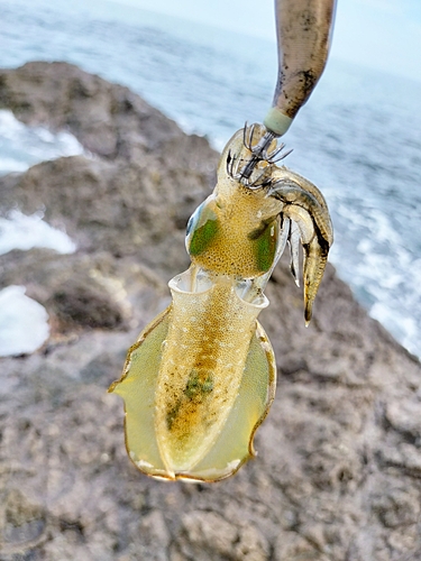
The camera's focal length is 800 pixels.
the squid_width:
5.1 cm
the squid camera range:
29.3 cm
